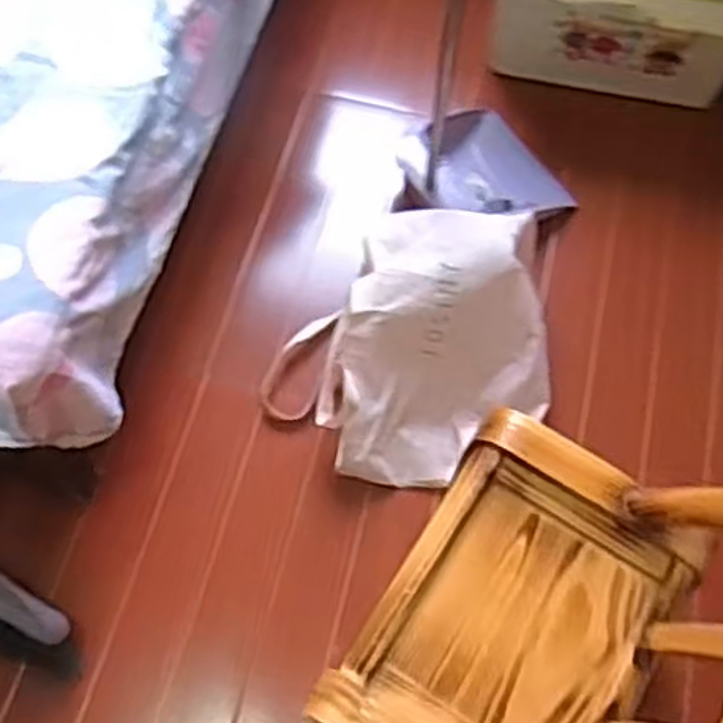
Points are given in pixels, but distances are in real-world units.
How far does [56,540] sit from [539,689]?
68.9cm

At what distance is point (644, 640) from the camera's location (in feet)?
3.202

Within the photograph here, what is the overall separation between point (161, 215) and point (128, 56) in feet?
0.691

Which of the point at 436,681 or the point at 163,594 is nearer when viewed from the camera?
the point at 436,681

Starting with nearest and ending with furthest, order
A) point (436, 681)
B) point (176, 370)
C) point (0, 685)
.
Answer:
1. point (436, 681)
2. point (0, 685)
3. point (176, 370)

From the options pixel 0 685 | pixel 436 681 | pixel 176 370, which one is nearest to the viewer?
pixel 436 681

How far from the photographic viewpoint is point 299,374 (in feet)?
4.598

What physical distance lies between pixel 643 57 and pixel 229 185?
69.6 centimetres

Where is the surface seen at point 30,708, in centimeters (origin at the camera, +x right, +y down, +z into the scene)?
(-41.6, 43.4, 124.9)

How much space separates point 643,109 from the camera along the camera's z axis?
153.9 centimetres

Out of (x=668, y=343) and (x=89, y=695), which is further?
(x=668, y=343)

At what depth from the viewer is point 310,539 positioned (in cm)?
133.7

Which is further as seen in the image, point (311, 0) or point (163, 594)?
point (311, 0)

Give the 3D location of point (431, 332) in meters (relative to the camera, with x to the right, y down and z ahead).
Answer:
(0.099, -0.042, 1.335)

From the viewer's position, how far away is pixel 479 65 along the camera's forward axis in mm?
1547

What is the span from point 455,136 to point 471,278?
0.360 meters

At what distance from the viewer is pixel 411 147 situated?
146.6 centimetres

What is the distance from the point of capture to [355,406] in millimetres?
1289

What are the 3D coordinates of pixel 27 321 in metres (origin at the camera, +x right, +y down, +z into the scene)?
(-0.353, -0.043, 1.019)

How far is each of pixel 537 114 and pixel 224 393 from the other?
688mm

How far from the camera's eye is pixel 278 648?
4.266 ft

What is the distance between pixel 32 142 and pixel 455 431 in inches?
26.66

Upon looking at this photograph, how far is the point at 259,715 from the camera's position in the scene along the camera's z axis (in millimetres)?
1275
